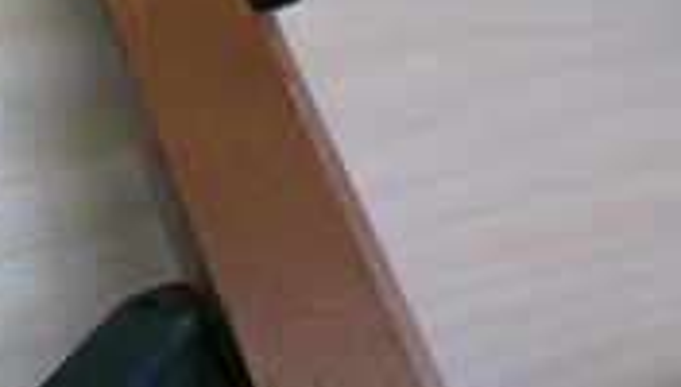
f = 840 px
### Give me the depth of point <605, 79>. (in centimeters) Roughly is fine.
approx. 18 centimeters

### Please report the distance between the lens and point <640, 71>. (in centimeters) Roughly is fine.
approx. 19 centimeters

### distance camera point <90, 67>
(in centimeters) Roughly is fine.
approx. 13 centimeters

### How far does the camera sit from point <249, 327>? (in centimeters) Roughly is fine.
approx. 7 centimeters

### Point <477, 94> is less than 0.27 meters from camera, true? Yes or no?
yes

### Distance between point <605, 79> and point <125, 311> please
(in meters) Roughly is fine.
approx. 0.13 meters

